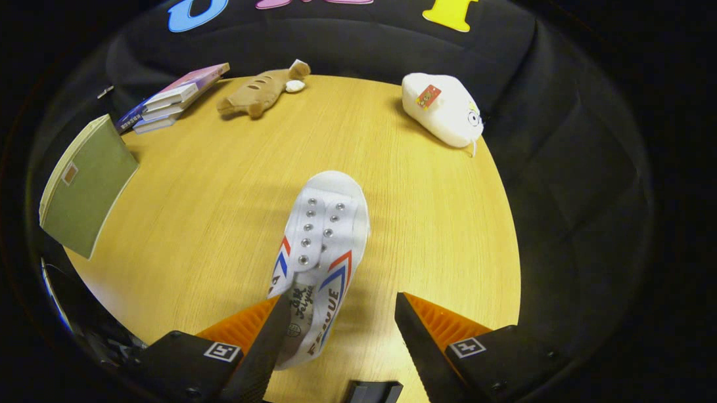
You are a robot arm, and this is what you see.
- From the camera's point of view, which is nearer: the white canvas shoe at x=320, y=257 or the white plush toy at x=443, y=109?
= white canvas shoe
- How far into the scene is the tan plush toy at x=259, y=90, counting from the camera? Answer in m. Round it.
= 0.36
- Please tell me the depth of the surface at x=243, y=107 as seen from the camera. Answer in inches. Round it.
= 14
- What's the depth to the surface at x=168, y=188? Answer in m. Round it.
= 0.26
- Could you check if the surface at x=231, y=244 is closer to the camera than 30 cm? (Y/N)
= Y.
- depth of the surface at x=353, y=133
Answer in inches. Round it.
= 14
